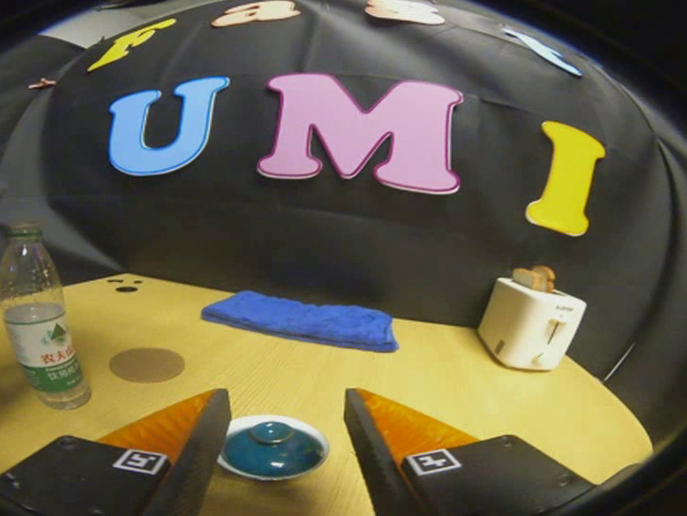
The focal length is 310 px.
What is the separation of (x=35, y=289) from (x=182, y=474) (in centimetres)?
22.7

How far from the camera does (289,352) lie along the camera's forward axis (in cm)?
43.7

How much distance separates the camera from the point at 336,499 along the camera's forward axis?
158 millimetres

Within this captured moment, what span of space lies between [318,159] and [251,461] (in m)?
0.592

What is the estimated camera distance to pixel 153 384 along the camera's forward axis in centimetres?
26.7

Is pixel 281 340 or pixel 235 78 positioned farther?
pixel 235 78

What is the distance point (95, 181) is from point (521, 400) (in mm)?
1127

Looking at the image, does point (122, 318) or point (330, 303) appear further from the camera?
point (330, 303)

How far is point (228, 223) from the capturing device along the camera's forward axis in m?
0.645

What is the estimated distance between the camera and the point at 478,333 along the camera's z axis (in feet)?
2.103

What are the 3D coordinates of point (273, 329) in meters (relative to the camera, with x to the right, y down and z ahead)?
(-0.120, 0.142, 0.499)

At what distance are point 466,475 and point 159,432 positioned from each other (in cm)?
10.6

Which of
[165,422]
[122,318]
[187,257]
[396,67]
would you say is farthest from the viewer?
[187,257]

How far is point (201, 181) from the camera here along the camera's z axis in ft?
2.025

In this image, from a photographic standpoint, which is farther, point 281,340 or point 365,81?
point 365,81

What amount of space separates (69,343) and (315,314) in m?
0.459

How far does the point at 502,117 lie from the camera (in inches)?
21.15

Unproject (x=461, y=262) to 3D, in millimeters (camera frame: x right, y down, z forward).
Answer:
(261, 7, 628)

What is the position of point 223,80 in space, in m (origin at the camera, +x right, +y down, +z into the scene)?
(-0.256, -0.496, 0.562)

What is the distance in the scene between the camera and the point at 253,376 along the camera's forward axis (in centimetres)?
34.3

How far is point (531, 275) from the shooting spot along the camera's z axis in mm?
489

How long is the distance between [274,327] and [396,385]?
0.790ft

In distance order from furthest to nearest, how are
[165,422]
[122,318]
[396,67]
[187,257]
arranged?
[187,257]
[396,67]
[122,318]
[165,422]
